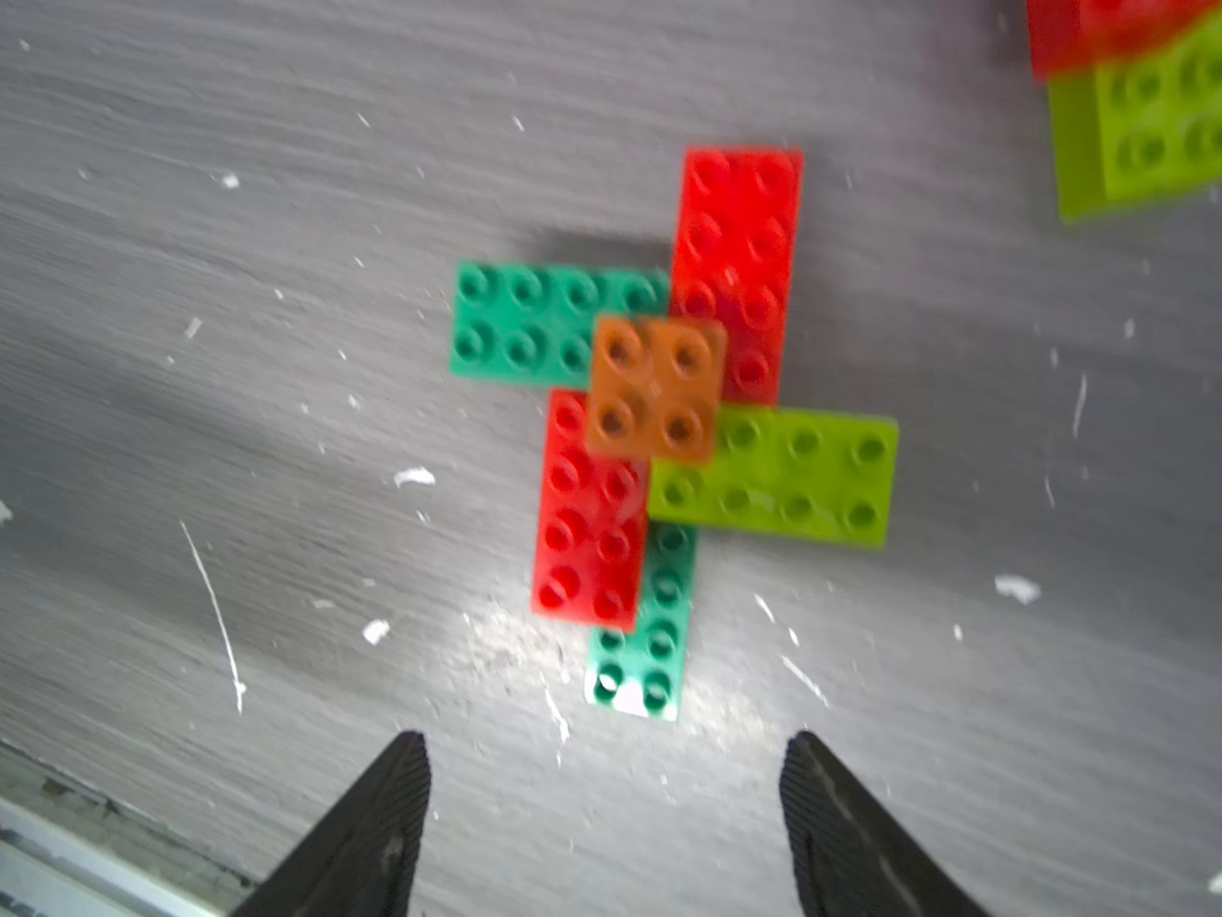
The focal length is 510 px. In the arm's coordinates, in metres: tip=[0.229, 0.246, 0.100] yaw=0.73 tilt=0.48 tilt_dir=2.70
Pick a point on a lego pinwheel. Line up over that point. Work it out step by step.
Lego pinwheel: pixel (657, 387)
Where the gripper would land: (660, 629)
Gap right in the picture ≈ 0.003 m
Gap up in the picture ≈ 0.067 m
Picture right, in the arm's axes = (cos(yaw), sin(yaw)) = (cos(0.73), sin(0.73)) = (0.745, 0.667)
Picture up, in the arm's axes = (-sin(yaw), cos(yaw)) = (-0.667, 0.745)
Move = gap right * picture right + gap up * picture up = 0.003 * (0.745, 0.667) + 0.067 * (-0.667, 0.745) = (-0.042, 0.052) m
Goal = tip + move = (0.229, 0.246) + (-0.042, 0.052) = (0.187, 0.298) m
Length of the move = sqrt((-0.042)^2 + 0.052^2) = 0.067 m
Already lined up (within 0.02 m)? 0.067 >= 0.02, so no
